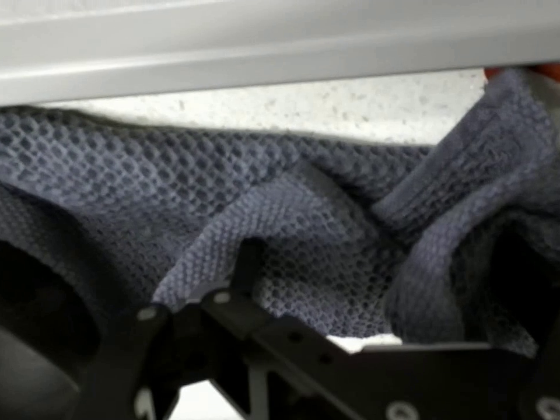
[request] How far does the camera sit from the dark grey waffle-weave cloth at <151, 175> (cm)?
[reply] 14.8 centimeters
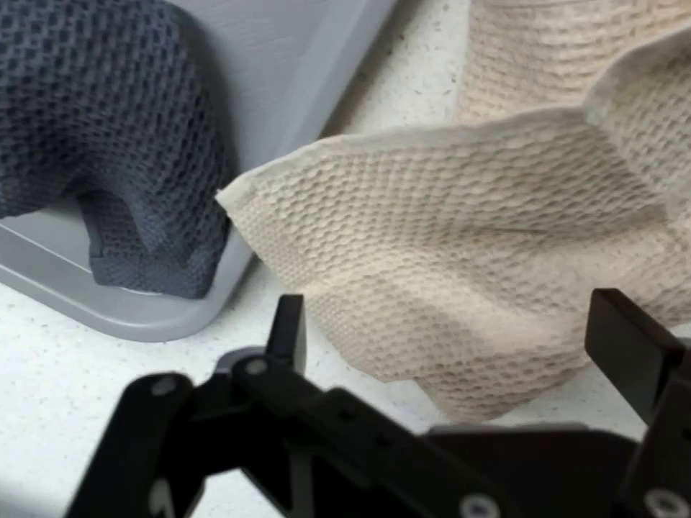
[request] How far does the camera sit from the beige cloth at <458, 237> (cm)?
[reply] 19.7 centimeters
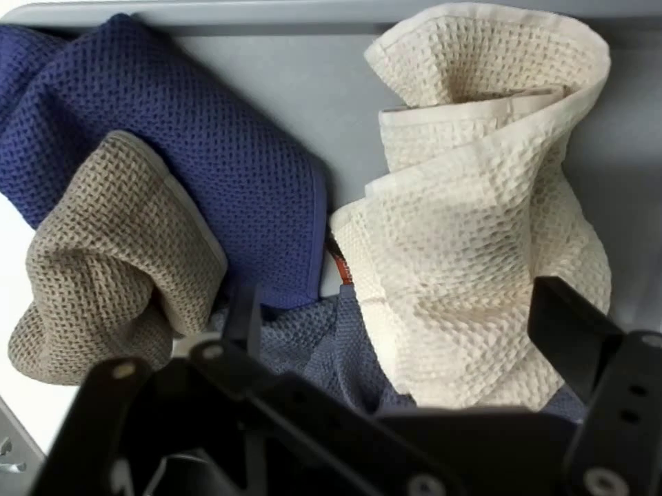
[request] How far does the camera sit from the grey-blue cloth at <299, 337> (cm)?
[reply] 34.2 centimeters
